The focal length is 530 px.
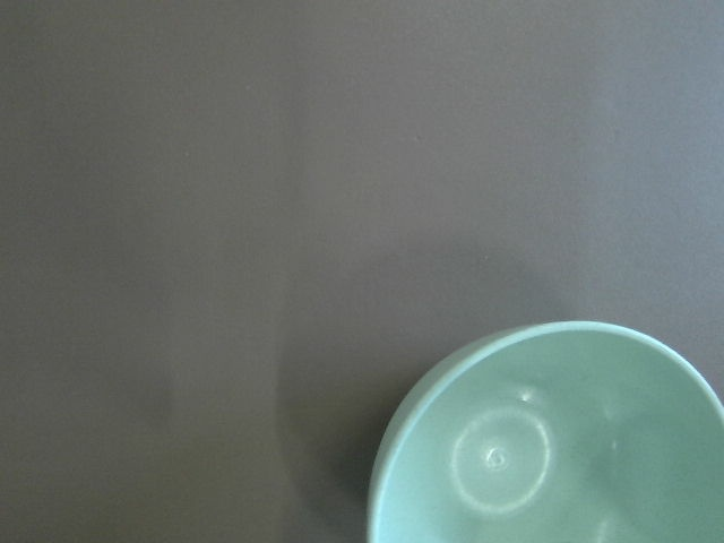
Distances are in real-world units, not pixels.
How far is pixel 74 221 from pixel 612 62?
0.221 meters

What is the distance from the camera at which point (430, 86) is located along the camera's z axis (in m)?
0.206

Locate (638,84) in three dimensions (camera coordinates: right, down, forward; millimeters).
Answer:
(117, -81, 223)

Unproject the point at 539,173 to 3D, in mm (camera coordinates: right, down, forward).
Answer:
(73, -42, 217)

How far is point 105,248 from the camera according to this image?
0.620 feet

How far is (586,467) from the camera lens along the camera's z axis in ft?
0.707

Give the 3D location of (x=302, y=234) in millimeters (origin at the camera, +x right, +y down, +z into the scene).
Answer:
(-23, -15, 201)

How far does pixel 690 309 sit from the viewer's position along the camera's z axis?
0.234m

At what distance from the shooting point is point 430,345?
0.696 feet

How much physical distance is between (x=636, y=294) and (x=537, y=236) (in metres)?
0.053

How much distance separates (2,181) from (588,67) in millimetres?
228

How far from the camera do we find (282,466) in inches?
8.04

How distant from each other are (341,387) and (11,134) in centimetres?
14.8

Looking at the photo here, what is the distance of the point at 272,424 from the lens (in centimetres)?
20.3

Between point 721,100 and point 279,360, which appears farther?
point 721,100

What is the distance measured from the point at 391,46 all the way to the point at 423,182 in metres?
0.053

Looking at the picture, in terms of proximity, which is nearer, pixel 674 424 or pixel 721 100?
pixel 674 424

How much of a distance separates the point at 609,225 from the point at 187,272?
0.569ft

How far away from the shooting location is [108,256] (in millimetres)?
189

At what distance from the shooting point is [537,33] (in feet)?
0.699

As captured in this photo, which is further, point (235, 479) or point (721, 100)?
point (721, 100)
